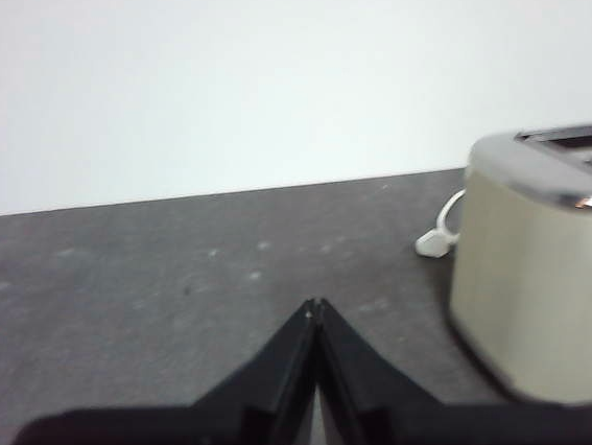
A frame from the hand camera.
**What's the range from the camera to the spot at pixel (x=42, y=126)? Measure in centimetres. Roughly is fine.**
71 cm

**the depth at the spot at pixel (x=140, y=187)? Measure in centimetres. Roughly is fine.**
77 cm

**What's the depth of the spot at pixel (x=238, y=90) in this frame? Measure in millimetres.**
732 mm

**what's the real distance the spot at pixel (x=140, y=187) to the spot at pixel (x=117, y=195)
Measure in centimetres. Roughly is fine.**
4 cm

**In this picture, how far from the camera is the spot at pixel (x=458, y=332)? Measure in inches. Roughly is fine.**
18 in

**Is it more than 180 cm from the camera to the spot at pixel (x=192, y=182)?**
no

